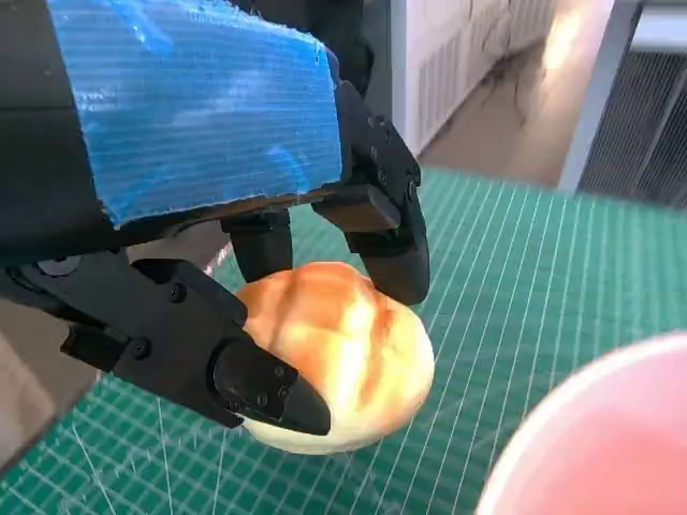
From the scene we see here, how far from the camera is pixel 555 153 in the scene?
1.715 m

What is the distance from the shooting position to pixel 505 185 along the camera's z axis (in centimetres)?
34.2

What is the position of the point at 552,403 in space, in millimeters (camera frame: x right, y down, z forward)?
(52, 36, 104)

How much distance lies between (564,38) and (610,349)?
3255 millimetres

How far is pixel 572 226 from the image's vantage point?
0.298 m

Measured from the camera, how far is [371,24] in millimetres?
1285

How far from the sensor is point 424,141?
5.727 feet

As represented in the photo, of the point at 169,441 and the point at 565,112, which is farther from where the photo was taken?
the point at 565,112

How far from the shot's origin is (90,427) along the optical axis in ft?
0.689

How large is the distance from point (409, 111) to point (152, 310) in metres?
1.572

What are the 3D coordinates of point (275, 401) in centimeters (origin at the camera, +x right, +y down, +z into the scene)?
(-1.6, 3.3, 9.8)

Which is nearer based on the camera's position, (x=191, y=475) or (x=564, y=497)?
(x=564, y=497)

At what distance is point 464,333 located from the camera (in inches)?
9.34

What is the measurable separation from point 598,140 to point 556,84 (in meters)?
1.200

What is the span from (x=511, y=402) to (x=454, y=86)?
6.328 feet

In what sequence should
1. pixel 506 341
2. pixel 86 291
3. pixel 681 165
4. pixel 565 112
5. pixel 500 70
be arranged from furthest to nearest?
pixel 500 70, pixel 565 112, pixel 681 165, pixel 506 341, pixel 86 291

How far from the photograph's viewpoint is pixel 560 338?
0.230 metres

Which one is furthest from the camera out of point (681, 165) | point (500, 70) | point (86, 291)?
point (500, 70)

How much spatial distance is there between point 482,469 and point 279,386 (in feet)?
0.421

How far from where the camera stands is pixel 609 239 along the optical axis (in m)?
0.286

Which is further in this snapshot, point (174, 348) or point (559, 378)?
point (559, 378)

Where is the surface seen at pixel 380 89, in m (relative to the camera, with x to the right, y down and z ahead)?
(0.136, -0.607, 1.493)

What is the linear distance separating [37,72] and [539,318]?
0.250 meters
